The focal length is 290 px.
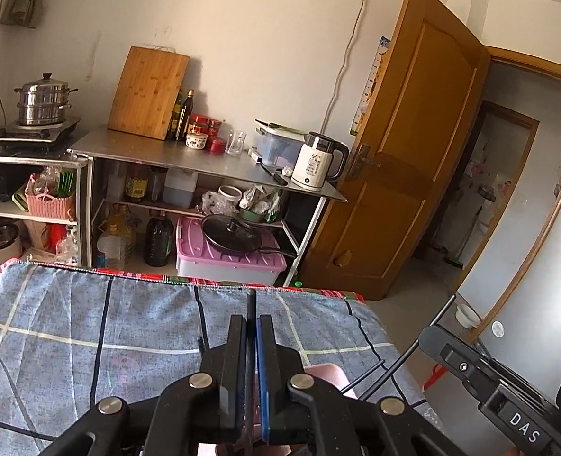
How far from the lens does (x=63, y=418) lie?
21.5 cm

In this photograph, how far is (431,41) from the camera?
1.144 meters

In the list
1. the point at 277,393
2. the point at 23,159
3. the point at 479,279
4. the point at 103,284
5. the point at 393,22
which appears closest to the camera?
the point at 277,393

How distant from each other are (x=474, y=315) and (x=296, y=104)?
2364 mm

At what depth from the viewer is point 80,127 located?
118.2 cm

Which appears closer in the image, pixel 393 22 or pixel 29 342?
pixel 29 342

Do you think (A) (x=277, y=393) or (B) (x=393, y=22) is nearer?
(A) (x=277, y=393)

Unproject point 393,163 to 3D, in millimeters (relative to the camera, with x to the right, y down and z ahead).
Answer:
(607, -351, 1461)

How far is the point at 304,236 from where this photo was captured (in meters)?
1.411

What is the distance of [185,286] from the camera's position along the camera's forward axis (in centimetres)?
51.0

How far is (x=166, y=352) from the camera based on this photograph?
14.72 inches

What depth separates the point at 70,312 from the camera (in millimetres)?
353

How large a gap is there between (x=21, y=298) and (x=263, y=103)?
55.79 inches

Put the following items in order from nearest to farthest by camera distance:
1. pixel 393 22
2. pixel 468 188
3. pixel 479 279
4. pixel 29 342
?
pixel 29 342
pixel 393 22
pixel 479 279
pixel 468 188

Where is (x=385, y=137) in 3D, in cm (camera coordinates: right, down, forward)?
(54.0, -46.1, 136.7)

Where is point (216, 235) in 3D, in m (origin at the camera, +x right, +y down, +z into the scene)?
(-0.291, 0.035, 1.305)

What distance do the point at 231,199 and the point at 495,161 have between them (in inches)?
134.74

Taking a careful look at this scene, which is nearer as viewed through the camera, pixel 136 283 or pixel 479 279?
pixel 136 283

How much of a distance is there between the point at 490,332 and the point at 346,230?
961mm

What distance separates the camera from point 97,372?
0.966 ft

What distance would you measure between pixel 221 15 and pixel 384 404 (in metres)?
1.594

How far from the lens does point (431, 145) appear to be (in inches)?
58.27

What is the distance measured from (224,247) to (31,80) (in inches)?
54.11
